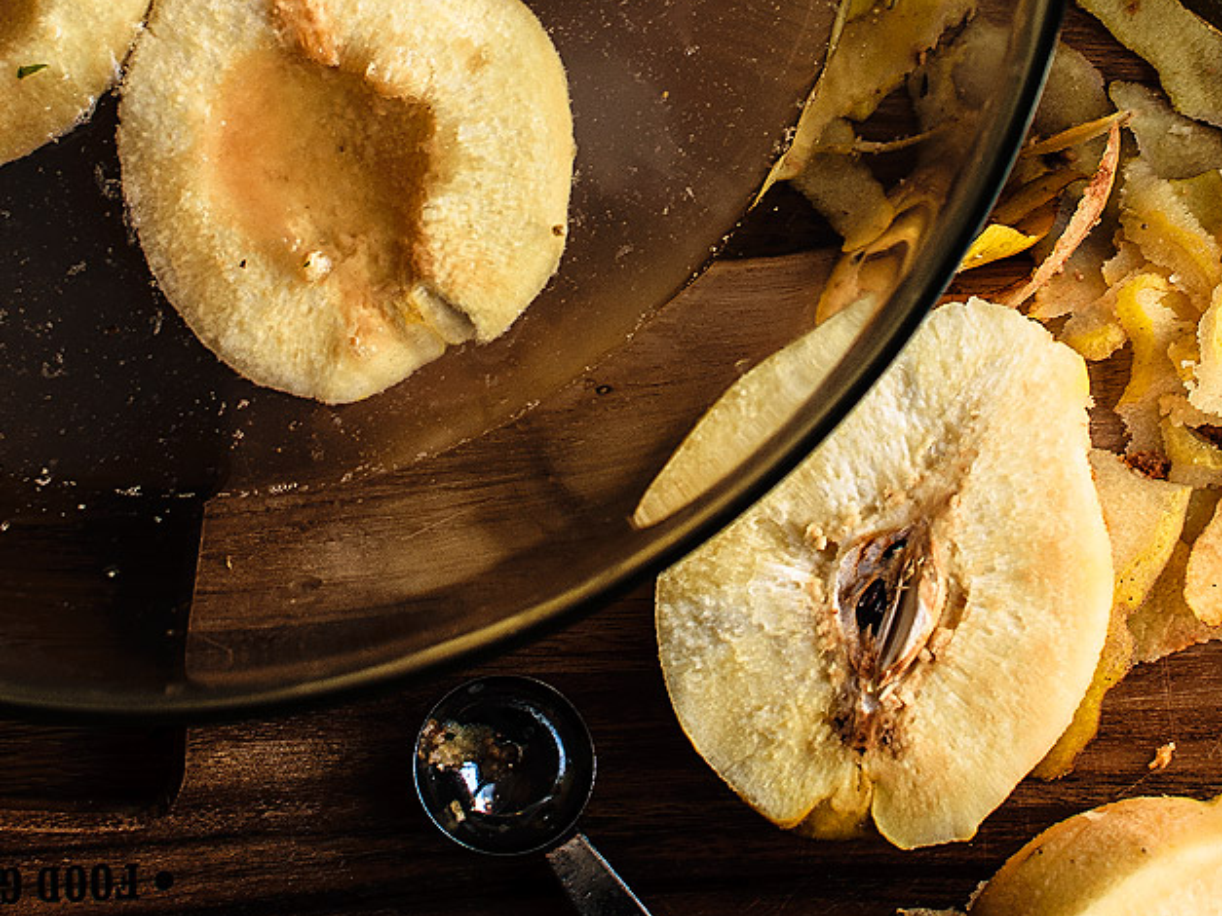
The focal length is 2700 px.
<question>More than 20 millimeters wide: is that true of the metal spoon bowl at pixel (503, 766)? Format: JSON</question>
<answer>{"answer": true}</answer>
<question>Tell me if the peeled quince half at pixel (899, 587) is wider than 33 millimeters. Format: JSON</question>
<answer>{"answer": true}</answer>
